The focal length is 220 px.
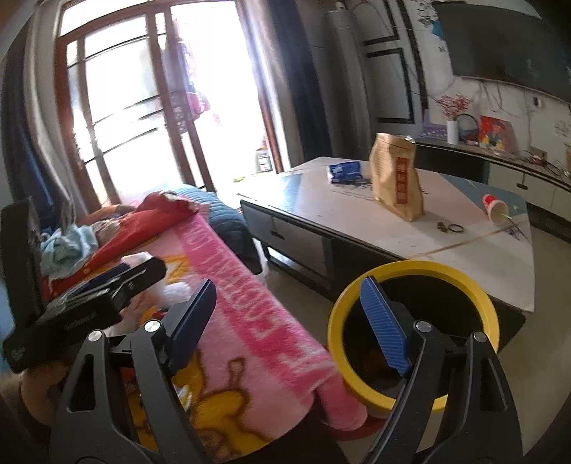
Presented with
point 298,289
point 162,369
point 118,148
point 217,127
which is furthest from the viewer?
point 217,127

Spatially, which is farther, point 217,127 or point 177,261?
point 217,127

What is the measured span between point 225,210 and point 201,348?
0.715 meters

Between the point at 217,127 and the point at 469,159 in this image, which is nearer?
the point at 469,159

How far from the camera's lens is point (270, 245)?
3.660ft

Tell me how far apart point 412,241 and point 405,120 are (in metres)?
1.894

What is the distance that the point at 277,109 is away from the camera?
1.674m

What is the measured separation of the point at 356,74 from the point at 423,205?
1.716 meters

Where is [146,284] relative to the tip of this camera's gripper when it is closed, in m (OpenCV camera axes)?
(-0.103, 0.005, 0.005)

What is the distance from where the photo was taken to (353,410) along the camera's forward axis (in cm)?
20.0

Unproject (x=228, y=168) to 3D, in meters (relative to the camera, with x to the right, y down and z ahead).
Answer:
(-0.746, -0.763, 2.726)

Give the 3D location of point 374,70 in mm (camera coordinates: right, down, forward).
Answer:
(909, -1606, 1695)

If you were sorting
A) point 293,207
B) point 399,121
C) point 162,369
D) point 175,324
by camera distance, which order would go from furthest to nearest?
point 399,121 > point 293,207 > point 175,324 > point 162,369

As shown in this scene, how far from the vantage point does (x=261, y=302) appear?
0.949 ft

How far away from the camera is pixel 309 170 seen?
1.239 m

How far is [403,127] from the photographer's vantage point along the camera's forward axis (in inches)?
72.45

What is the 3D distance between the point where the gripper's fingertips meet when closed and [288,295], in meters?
0.961

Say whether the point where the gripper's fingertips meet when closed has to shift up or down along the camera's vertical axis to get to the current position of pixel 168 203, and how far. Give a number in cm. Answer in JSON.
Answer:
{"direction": "up", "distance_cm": 10.8}

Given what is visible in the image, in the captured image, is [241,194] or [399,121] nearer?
[241,194]

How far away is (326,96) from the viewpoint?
1829 mm

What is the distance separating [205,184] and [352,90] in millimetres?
1606

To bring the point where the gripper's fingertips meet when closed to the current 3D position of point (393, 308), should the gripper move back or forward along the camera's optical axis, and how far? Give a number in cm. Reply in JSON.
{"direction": "back", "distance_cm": 4.6}

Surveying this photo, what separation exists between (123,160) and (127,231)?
119.3 centimetres

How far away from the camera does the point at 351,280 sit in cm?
69.4

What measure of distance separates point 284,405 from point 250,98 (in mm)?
2808

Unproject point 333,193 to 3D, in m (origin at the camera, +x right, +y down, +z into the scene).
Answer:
(0.196, -0.142, 0.892)

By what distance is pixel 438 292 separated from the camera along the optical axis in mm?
317
